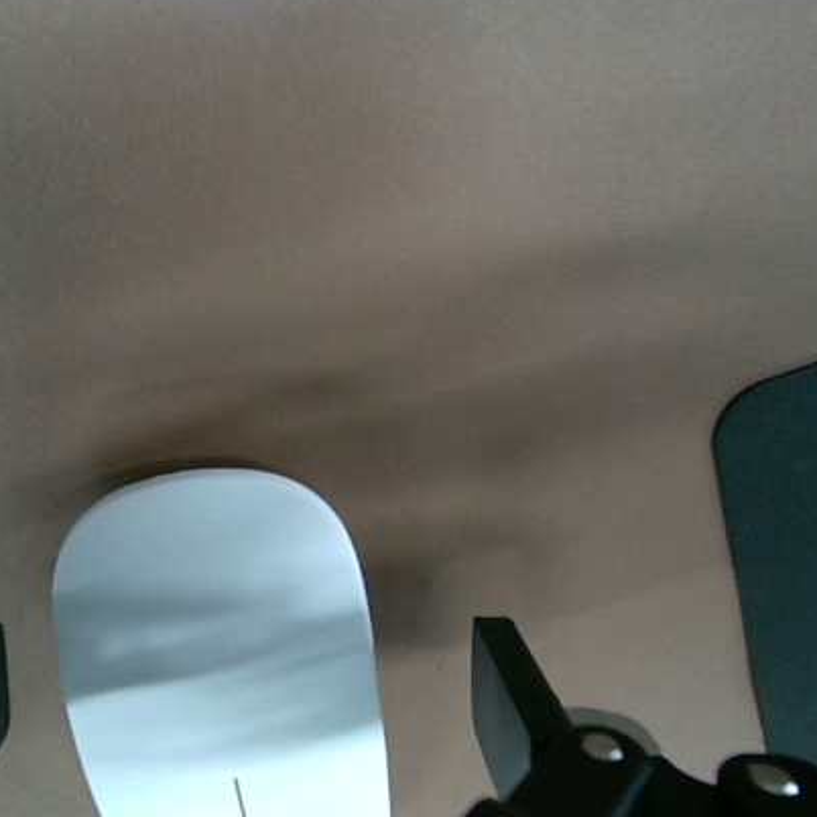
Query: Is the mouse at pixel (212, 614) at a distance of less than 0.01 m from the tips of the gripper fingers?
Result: nope
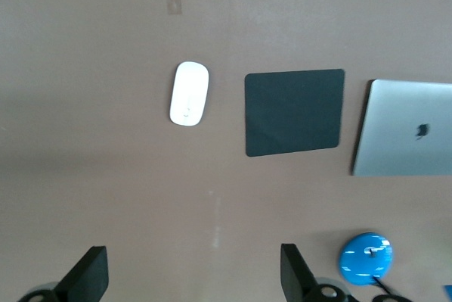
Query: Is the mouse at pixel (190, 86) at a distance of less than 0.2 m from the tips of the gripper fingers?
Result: nope
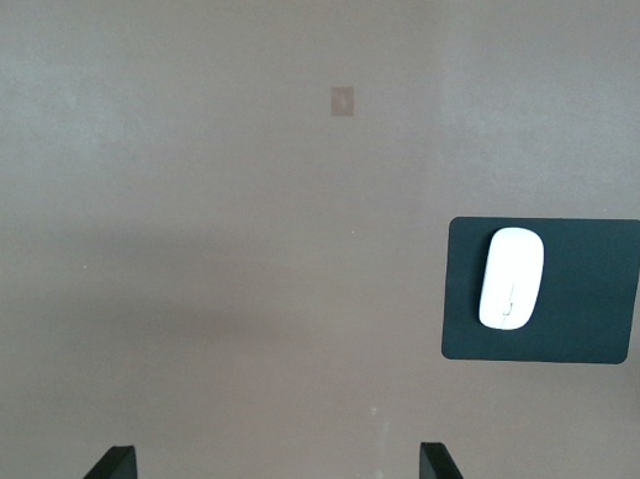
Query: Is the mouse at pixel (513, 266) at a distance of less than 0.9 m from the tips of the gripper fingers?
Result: yep
